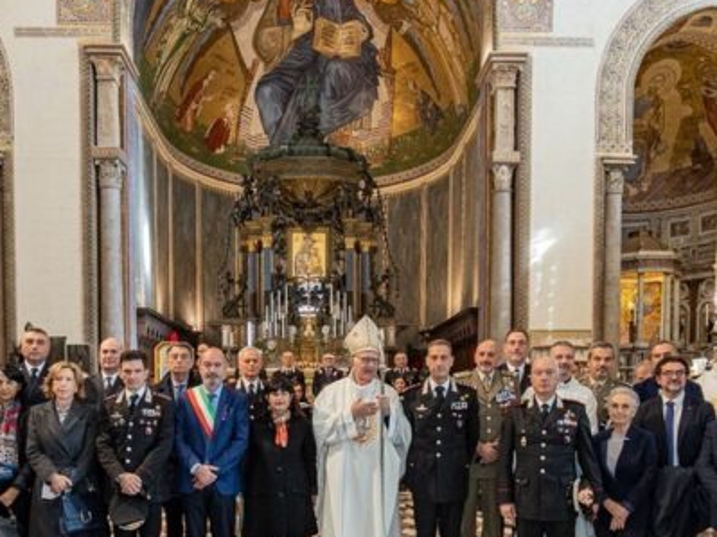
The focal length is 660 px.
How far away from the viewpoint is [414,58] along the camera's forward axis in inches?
818

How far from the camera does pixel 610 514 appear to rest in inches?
172

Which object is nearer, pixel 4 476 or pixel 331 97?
pixel 4 476

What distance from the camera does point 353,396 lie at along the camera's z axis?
4.73 meters

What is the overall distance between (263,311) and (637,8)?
11858 millimetres

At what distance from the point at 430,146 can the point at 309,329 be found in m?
6.85

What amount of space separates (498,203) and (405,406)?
9526mm

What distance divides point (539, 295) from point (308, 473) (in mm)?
9785

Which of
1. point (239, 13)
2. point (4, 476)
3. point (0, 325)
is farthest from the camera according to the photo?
point (239, 13)

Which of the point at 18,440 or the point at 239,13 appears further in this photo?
the point at 239,13

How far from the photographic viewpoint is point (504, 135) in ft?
46.1

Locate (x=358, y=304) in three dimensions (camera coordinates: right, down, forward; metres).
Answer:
(-0.10, 1.15, 20.73)

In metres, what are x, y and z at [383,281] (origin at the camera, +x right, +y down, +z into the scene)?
(0.67, 0.43, 20.95)

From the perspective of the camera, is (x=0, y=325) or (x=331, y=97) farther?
(x=331, y=97)

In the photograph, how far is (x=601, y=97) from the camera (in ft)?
45.9

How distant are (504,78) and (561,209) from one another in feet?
9.27

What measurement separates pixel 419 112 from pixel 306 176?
13.9 feet

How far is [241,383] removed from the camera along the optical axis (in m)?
5.11

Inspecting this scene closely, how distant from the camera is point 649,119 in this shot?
20.1 meters

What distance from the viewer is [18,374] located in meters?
4.55

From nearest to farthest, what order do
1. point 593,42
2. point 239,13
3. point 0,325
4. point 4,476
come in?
point 4,476 → point 0,325 → point 593,42 → point 239,13

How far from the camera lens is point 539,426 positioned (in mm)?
4426

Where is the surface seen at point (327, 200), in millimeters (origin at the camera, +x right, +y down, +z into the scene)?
(-1047, -2062, 20679)
